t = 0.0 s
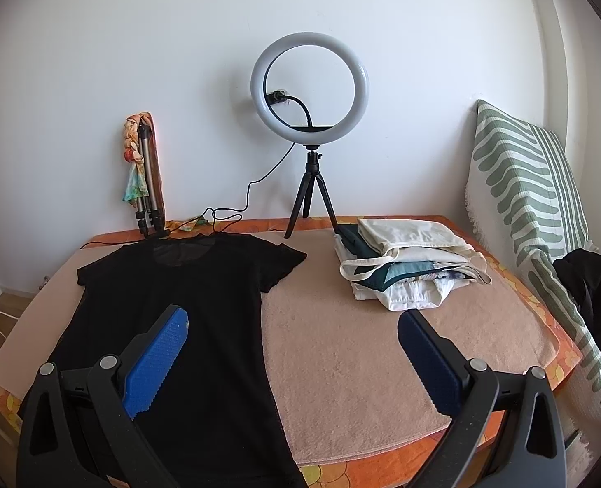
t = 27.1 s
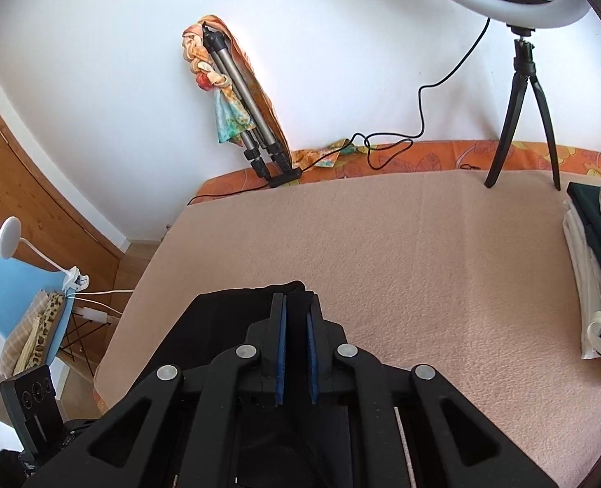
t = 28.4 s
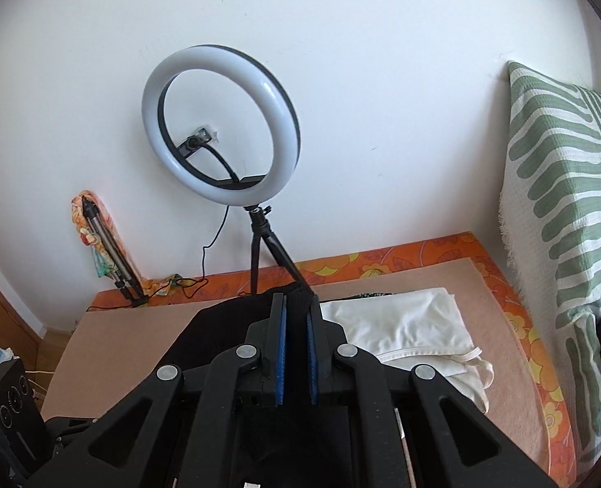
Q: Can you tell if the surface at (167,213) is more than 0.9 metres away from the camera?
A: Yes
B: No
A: B
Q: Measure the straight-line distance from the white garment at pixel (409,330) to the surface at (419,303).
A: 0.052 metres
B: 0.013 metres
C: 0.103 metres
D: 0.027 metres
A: A
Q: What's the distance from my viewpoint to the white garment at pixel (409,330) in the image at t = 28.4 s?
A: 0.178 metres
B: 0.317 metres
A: B
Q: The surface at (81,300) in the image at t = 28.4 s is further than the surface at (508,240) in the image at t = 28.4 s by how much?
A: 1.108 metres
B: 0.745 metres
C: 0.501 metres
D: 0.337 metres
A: D
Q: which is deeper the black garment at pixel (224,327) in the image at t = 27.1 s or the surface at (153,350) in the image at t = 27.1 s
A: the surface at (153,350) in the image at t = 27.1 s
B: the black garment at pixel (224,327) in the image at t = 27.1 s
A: A
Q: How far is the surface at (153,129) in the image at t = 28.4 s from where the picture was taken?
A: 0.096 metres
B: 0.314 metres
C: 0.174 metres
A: B
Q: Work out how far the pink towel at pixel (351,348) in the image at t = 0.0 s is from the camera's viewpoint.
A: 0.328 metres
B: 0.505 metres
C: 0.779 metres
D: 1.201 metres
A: A
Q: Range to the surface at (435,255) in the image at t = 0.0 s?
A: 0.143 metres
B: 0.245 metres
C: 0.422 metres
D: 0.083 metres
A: C
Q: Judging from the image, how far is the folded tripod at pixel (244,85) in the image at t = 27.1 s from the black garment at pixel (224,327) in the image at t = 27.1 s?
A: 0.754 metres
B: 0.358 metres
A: B
